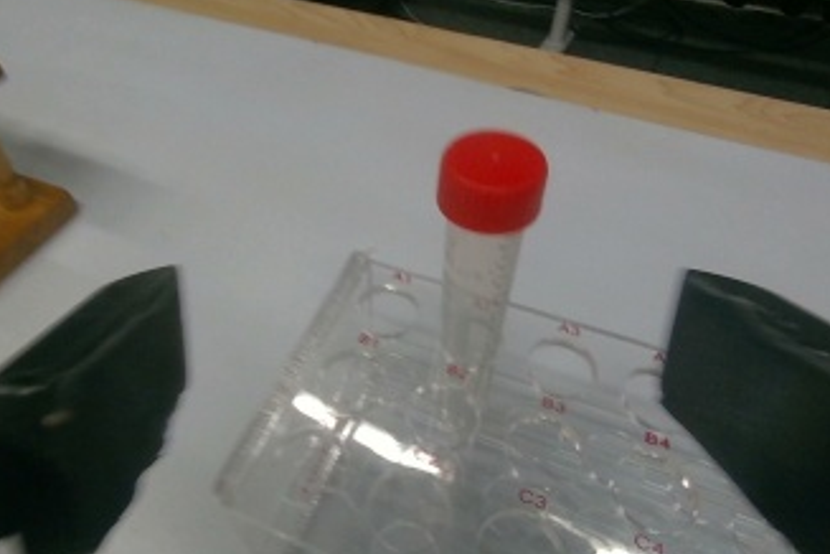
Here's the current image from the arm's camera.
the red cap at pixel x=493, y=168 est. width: 1.9 cm.
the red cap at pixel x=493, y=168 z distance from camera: 10.5 cm.
